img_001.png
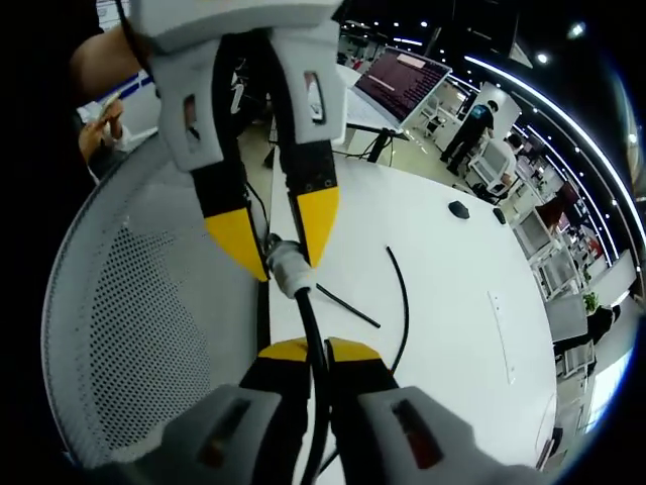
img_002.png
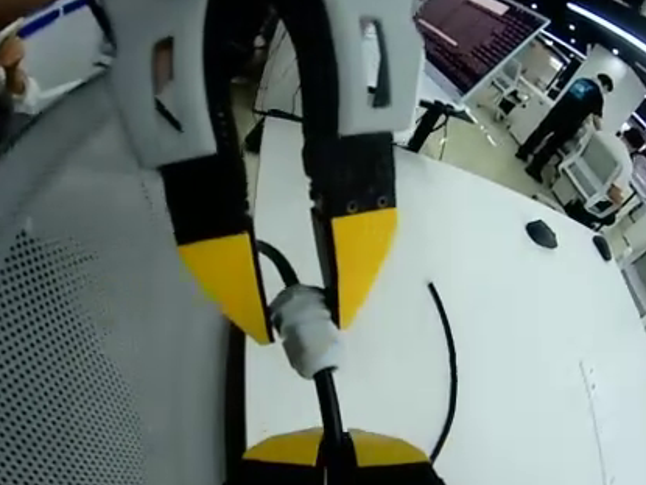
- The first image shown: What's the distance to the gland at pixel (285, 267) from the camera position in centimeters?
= 10.5
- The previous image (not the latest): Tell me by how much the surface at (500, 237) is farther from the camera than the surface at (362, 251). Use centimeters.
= 26.9
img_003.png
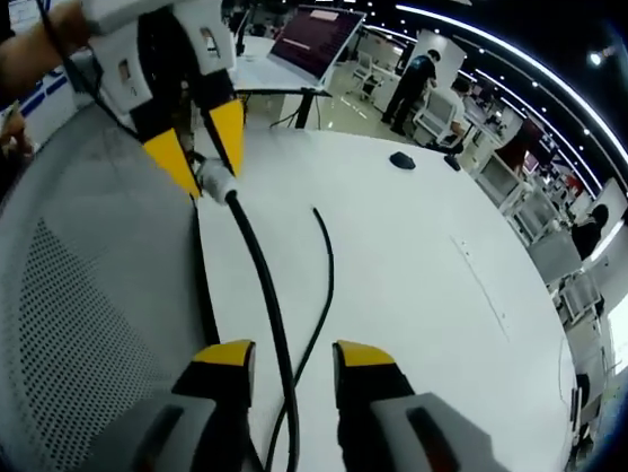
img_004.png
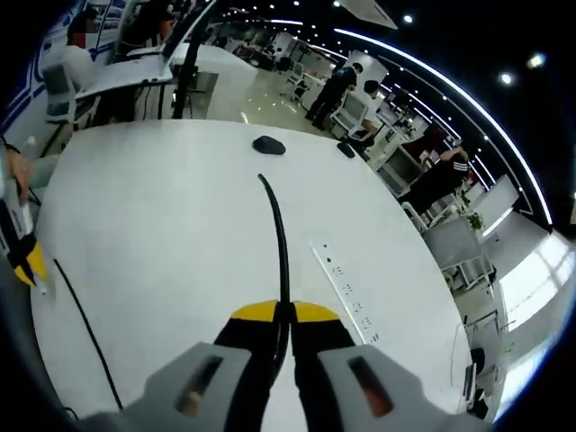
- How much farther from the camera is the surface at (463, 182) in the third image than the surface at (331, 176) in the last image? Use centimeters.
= 28.6
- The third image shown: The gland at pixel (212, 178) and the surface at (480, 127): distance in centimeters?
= 366.0
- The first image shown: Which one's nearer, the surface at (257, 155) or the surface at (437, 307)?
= surface at (437, 307)
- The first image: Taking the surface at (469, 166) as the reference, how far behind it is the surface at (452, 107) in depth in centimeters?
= 193.1
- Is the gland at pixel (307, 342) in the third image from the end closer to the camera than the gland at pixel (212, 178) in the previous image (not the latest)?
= Yes
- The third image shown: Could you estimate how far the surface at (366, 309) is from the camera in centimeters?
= 34.5
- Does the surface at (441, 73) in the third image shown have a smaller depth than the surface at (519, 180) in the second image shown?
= No
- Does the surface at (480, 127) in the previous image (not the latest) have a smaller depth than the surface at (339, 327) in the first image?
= No
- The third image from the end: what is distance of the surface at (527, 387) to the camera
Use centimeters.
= 36.2
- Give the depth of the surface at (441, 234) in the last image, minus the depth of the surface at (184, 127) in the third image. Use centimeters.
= -78.5
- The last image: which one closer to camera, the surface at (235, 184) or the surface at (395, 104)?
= surface at (235, 184)
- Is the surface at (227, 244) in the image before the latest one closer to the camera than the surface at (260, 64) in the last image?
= Yes
